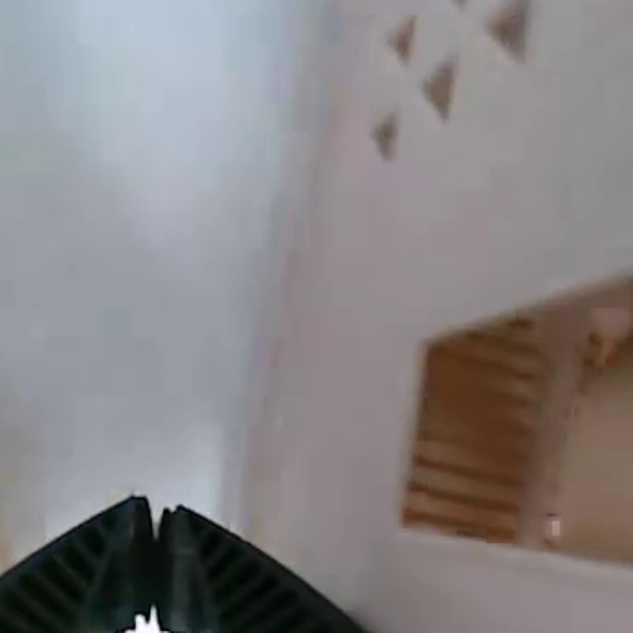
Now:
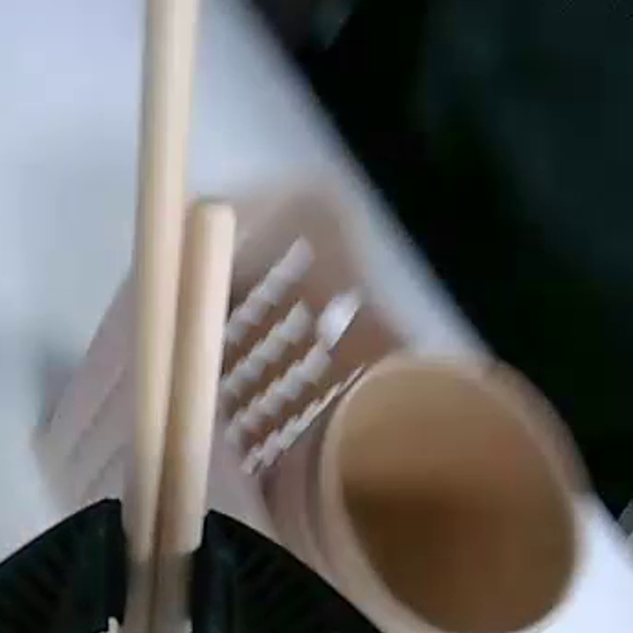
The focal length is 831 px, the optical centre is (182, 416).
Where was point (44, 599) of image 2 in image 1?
on the gripper
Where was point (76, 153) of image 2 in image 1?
out of view
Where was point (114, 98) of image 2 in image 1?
out of view
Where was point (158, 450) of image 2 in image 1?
moved
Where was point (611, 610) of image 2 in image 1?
out of view
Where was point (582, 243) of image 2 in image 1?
out of view
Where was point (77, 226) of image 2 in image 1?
out of view
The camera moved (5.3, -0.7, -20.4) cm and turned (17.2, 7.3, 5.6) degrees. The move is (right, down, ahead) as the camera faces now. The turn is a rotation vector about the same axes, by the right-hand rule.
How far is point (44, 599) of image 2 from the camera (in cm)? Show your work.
Same point in image 1: it moves with the camera, so can't triangulate
Depth by eye ≈ 11.2 cm
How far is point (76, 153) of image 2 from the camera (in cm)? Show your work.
Same point in image 1: out of view, so can't triangulate
Depth by eye ≈ 44.0 cm
